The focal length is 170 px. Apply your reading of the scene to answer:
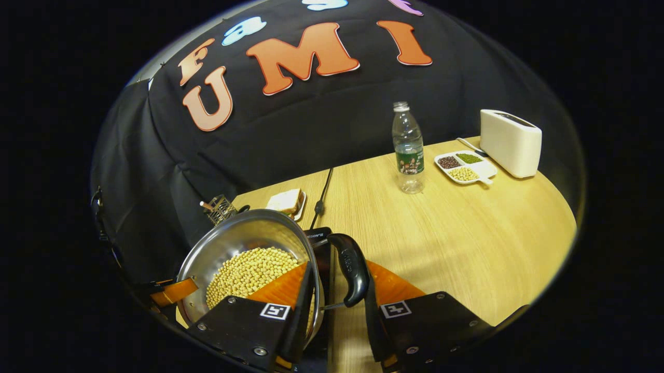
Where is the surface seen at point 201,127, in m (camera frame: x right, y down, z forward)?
(-0.578, -0.312, 0.495)

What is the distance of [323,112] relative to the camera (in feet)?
1.65

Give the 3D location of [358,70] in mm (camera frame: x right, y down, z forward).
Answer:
(82, -449, 403)

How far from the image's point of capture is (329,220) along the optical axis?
1.192ft

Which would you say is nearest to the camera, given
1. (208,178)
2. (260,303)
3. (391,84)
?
(260,303)

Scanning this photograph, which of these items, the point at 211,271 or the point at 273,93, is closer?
the point at 211,271

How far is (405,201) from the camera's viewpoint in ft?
1.10

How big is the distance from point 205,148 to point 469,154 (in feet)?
3.33

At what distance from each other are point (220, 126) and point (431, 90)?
0.83m

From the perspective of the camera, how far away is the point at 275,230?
0.20 m

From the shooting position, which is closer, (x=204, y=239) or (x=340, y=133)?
(x=204, y=239)

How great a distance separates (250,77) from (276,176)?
1.555 feet

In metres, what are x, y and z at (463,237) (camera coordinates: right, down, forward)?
(0.223, 0.092, 0.207)

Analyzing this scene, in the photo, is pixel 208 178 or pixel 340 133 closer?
pixel 340 133

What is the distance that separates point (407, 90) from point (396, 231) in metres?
0.53

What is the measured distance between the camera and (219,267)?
203 mm

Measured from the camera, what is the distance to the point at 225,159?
0.60m

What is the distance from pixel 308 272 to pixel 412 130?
304mm

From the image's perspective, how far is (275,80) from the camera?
0.42m

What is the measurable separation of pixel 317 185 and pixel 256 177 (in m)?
0.34

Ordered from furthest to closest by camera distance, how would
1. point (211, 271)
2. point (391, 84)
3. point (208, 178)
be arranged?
point (208, 178), point (391, 84), point (211, 271)

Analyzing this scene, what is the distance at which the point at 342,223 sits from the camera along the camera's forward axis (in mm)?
345

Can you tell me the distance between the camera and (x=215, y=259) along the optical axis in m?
0.21
